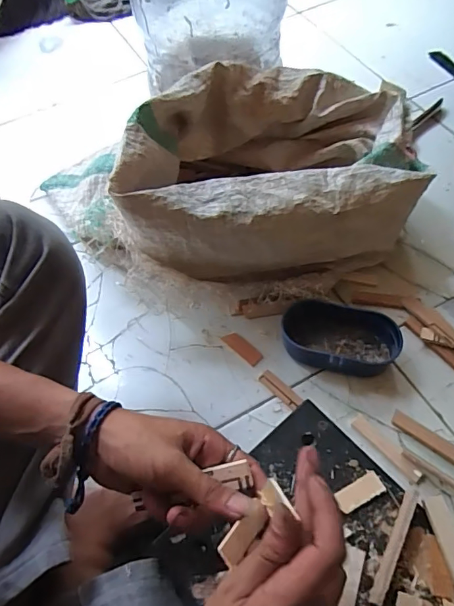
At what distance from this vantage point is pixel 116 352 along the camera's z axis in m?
0.671

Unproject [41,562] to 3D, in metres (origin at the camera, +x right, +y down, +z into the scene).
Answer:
(-0.152, 0.214, 0.383)

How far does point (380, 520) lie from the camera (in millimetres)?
415

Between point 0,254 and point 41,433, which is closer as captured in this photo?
point 41,433

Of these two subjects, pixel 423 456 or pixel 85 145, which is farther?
pixel 85 145

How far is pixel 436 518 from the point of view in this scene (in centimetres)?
40.8

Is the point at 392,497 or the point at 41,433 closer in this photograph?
the point at 41,433

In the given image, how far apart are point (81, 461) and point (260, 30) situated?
0.655 meters

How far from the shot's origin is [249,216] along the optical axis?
585 mm

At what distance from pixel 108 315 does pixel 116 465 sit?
0.386 m

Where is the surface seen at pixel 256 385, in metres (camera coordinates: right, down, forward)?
(0.040, 0.111, 0.630)

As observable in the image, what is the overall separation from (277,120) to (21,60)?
750 mm

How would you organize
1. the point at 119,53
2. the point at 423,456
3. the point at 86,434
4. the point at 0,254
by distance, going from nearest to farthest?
the point at 86,434 < the point at 0,254 < the point at 423,456 < the point at 119,53

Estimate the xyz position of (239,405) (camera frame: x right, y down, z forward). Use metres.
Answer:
(0.017, 0.136, 0.618)

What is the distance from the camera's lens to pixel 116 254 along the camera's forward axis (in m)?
0.718

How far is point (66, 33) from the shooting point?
1114 mm

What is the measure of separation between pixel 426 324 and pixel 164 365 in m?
0.368

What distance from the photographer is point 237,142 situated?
0.727 m

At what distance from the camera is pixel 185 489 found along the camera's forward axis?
331 millimetres

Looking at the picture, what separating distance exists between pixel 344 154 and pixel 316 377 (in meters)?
0.348

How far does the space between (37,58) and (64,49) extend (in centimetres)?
6.7

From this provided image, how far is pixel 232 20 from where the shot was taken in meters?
0.651

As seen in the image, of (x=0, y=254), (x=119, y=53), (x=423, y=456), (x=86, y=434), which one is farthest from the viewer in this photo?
(x=119, y=53)
